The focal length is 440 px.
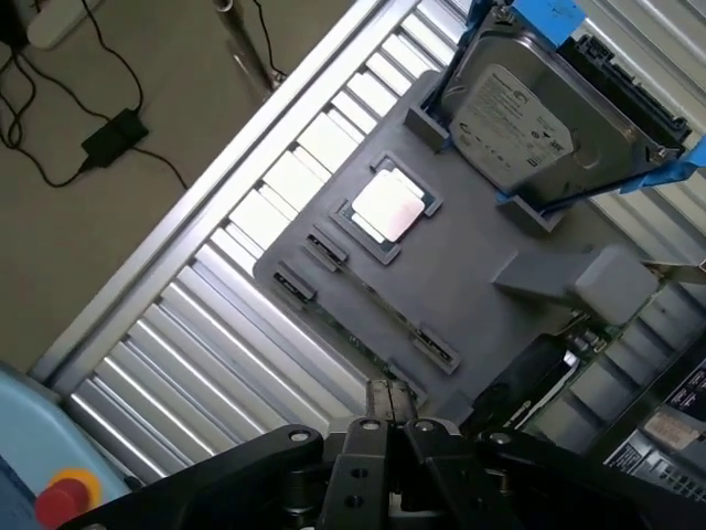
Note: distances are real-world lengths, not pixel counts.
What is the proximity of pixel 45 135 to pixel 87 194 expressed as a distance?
20.7 cm

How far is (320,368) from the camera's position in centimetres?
33.9

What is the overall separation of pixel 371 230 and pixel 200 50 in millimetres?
1132

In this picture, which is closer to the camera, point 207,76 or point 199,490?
point 199,490

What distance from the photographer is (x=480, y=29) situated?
196 millimetres

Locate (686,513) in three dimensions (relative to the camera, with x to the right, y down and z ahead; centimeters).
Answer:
(5.8, 4.2, 7.4)

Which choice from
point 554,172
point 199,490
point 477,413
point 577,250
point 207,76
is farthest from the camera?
point 207,76

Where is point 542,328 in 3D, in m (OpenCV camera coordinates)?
(0.144, 0.044, 0.328)

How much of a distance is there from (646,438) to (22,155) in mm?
1521

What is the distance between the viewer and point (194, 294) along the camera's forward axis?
1.117ft

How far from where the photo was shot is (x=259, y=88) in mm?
1182

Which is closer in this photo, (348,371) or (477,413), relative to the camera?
(477,413)

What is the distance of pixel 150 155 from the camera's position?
47.04 inches

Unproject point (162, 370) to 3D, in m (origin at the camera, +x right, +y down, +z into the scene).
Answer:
(-0.150, 0.079, 0.342)

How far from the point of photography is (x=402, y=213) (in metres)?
0.313

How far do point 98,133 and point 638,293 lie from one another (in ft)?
4.429

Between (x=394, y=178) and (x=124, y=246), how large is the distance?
1115 mm

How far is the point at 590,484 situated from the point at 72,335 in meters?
0.369

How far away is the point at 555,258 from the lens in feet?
0.839

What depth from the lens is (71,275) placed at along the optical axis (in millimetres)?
1212

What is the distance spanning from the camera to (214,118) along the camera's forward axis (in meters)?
1.186

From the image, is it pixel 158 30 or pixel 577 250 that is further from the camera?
pixel 158 30

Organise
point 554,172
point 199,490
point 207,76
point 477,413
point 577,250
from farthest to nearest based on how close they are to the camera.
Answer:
point 207,76
point 577,250
point 477,413
point 554,172
point 199,490
